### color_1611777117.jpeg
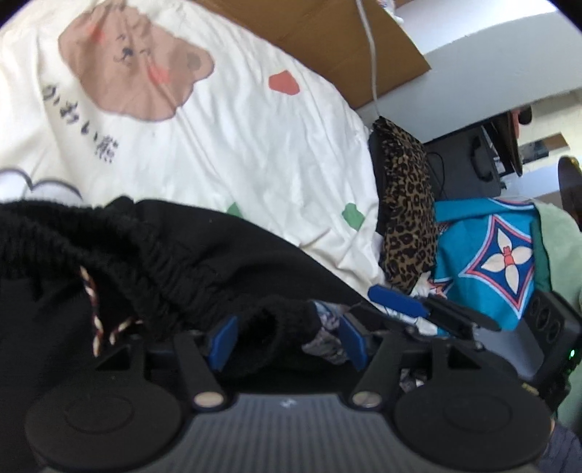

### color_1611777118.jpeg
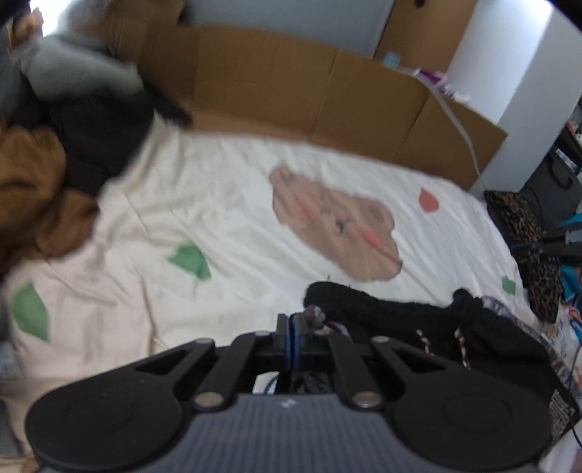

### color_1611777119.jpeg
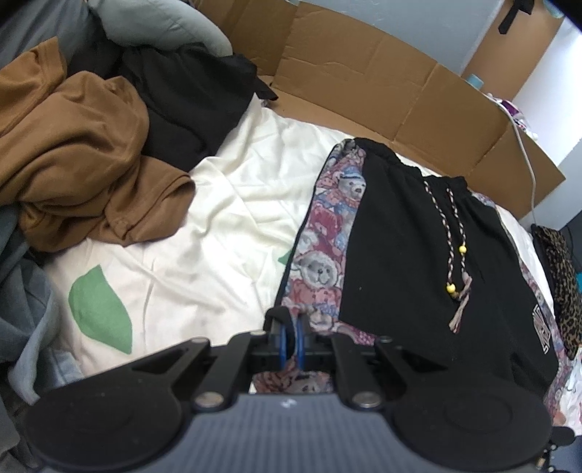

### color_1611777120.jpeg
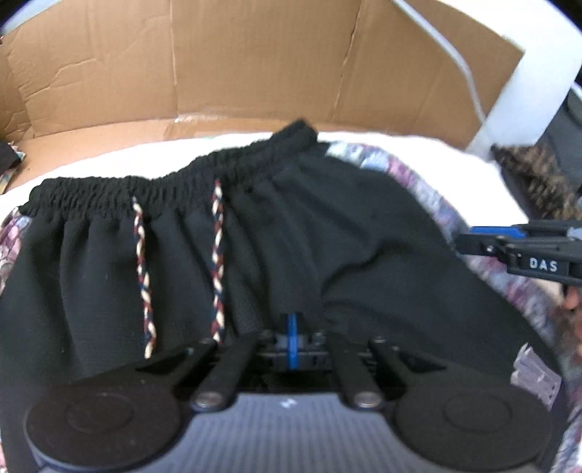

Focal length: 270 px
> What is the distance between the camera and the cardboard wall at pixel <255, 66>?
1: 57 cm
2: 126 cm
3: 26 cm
3
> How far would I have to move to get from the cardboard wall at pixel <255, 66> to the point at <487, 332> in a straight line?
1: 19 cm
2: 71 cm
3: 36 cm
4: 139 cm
3
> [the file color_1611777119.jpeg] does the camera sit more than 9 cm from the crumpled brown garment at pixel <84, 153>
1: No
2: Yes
2
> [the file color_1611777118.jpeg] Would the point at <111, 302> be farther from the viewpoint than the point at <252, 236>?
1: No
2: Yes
1
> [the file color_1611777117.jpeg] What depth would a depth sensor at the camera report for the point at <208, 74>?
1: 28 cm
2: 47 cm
1
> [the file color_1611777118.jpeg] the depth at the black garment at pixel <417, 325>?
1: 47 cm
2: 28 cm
2
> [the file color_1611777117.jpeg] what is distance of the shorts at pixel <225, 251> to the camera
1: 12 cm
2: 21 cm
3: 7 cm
2
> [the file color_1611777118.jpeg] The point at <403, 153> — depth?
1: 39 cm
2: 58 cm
2
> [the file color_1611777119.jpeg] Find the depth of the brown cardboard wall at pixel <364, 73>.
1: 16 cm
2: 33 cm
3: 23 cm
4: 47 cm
4
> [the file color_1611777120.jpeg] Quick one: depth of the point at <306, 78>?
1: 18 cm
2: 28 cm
2
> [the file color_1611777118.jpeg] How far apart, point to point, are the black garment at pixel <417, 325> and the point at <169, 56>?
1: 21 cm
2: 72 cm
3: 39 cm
2
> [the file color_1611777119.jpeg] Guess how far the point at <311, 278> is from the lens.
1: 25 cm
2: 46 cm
1
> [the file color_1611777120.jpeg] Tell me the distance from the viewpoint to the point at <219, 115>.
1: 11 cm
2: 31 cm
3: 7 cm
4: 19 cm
2
